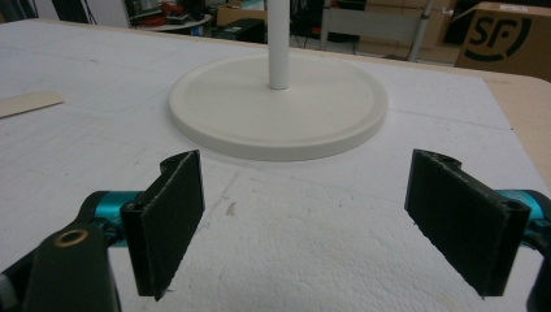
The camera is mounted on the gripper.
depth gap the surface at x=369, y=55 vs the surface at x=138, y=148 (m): 2.062
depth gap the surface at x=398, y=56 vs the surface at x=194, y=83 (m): 1.830
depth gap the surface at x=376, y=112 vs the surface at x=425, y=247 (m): 0.091
